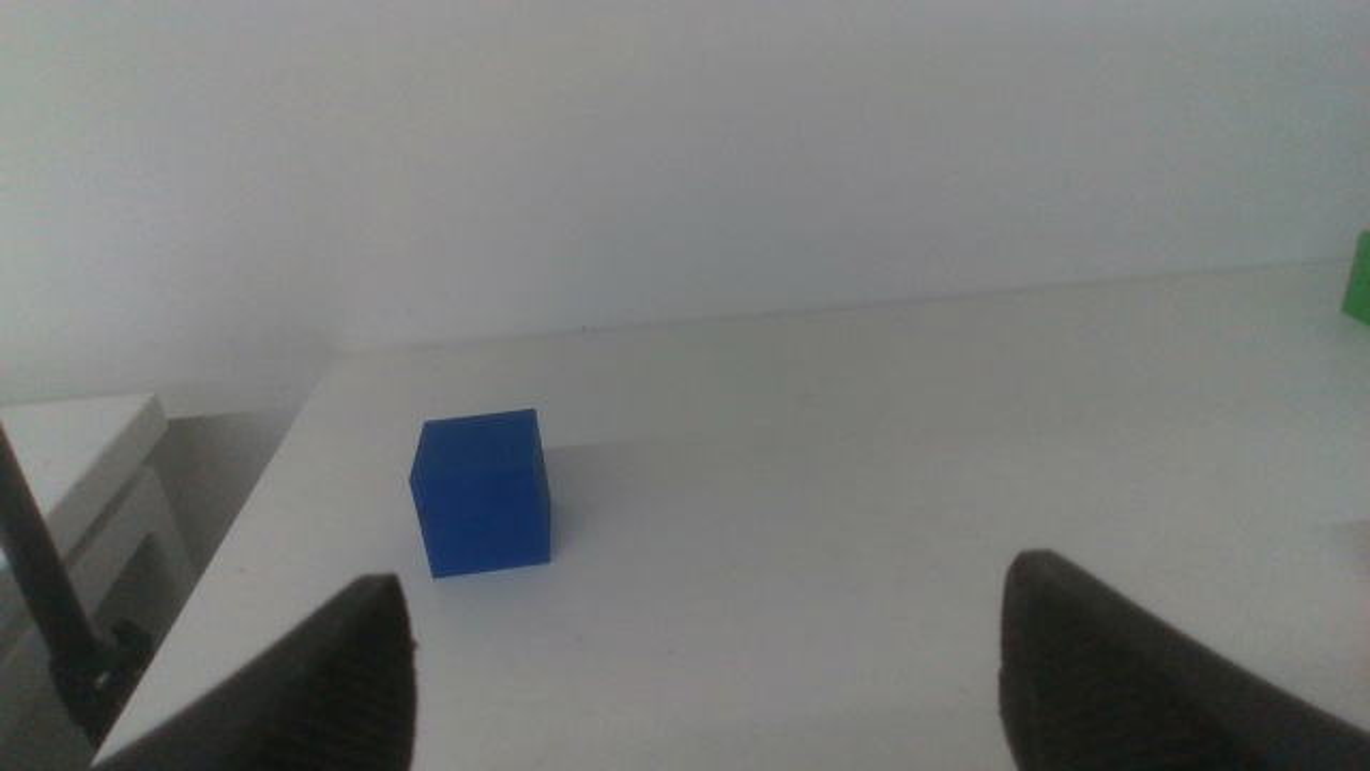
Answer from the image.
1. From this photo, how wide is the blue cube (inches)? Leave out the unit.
2.1
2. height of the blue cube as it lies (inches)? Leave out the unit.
2.1
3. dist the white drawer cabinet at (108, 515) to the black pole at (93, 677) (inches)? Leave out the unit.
5.4
